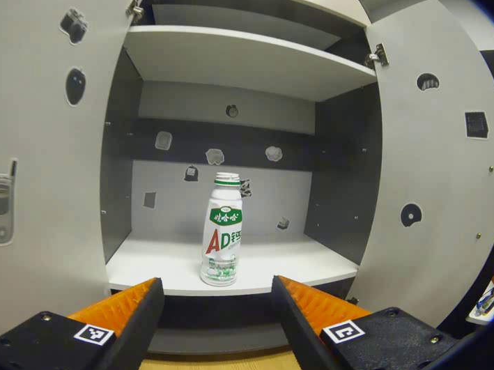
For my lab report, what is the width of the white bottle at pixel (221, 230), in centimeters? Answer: 5.3 centimeters
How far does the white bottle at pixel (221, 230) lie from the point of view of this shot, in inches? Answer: 11.8 inches
